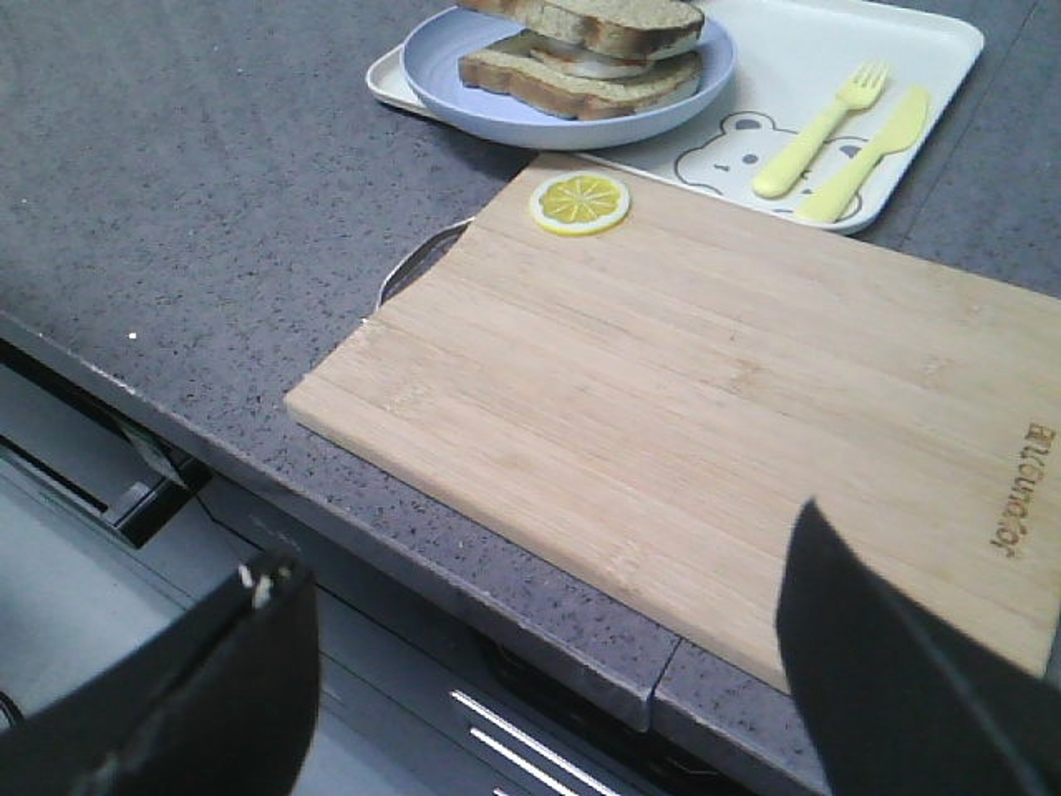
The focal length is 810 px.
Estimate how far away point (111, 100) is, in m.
0.641
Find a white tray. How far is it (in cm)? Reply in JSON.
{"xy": [798, 45], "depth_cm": 60.0}
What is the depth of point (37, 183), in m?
0.572
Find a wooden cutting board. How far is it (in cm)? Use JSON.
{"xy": [632, 397], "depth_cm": 38.1}
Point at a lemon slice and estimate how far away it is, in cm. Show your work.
Position in the image: (576, 203)
Endpoints: (529, 203), (629, 203)
Size in the image = 629 - 529 = 100 px
Actual size ~ 5.8 cm
Distance = focal length * actual size / size in the image = 810 * 5.8 / 100 = 47.0 cm
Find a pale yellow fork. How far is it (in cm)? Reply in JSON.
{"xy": [864, 87], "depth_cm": 54.5}
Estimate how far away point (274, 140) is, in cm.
58.4
